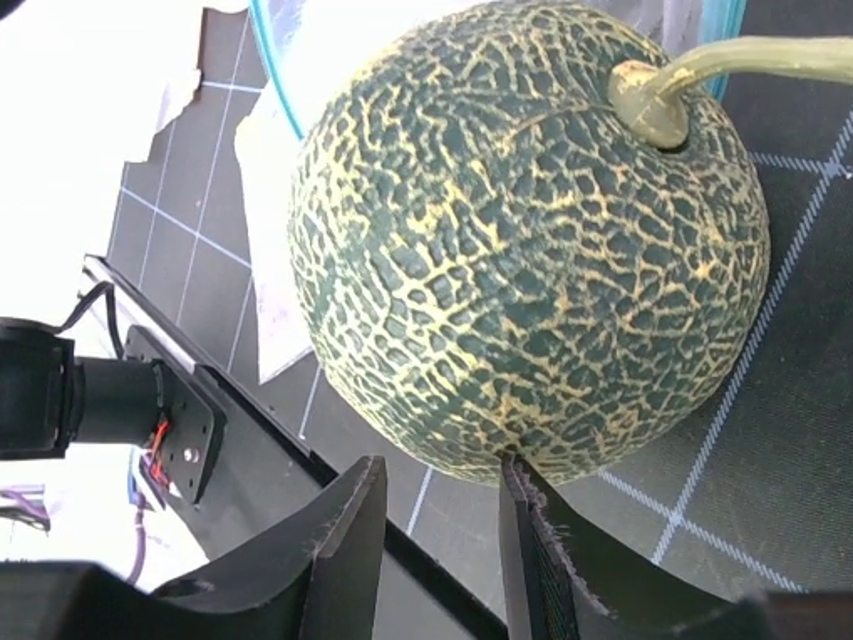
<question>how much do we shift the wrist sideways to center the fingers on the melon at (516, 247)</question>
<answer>Right by 1.5cm.</answer>
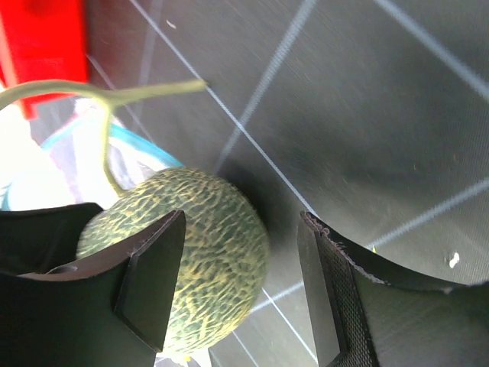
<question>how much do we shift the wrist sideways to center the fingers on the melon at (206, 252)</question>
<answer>Left by 1.8cm.</answer>
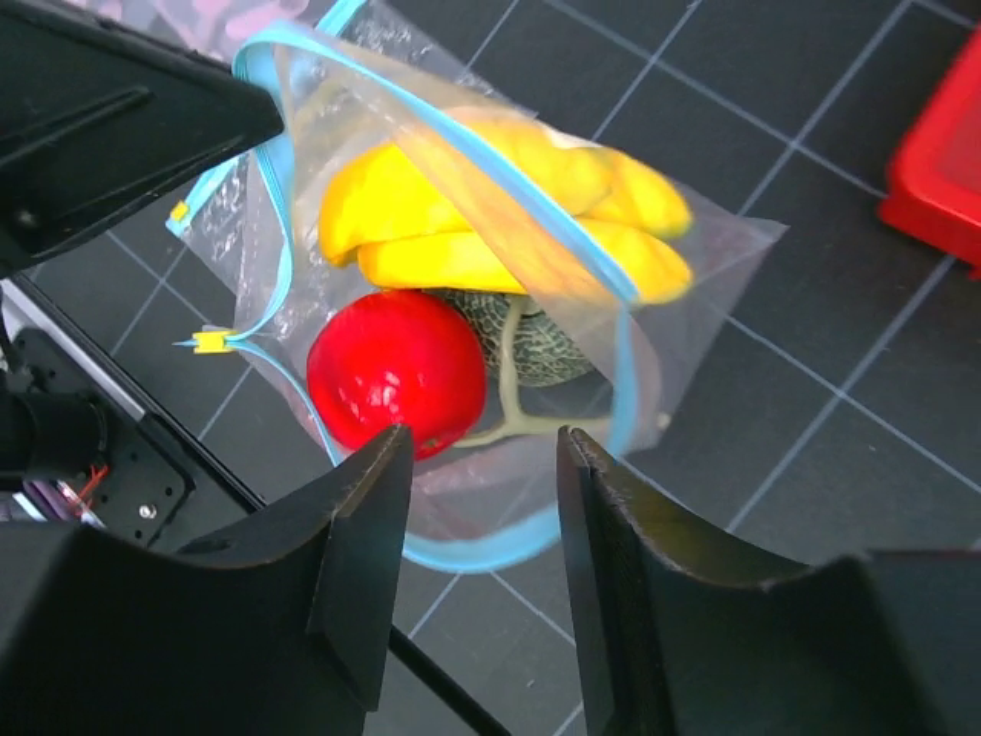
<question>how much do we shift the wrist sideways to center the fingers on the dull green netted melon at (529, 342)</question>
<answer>Right by 2.0cm.</answer>
